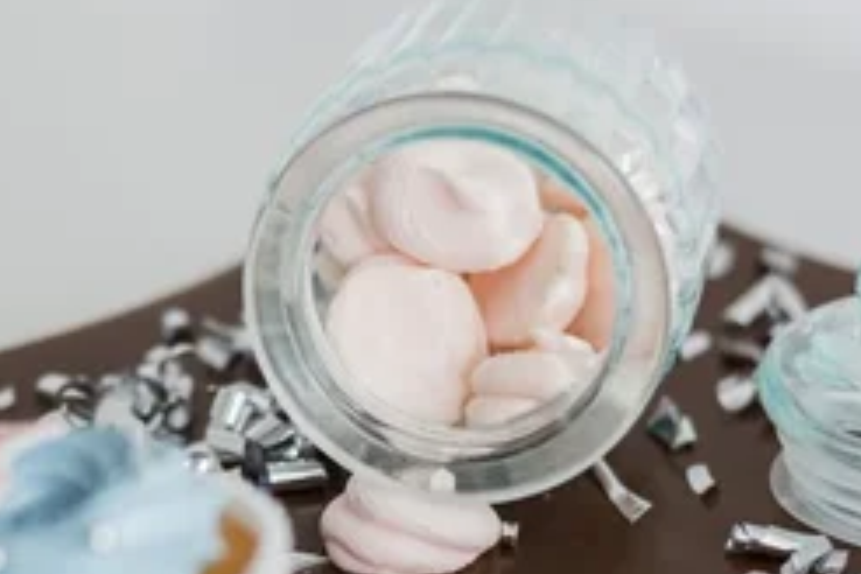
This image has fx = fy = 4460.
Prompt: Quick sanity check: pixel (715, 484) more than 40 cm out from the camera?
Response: yes

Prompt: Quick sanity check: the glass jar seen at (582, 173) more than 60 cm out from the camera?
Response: yes

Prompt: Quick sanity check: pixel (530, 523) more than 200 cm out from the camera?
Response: no

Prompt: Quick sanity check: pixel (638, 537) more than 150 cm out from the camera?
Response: no

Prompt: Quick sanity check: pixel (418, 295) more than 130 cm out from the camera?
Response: no

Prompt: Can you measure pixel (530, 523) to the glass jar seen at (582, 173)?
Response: 0.084 m

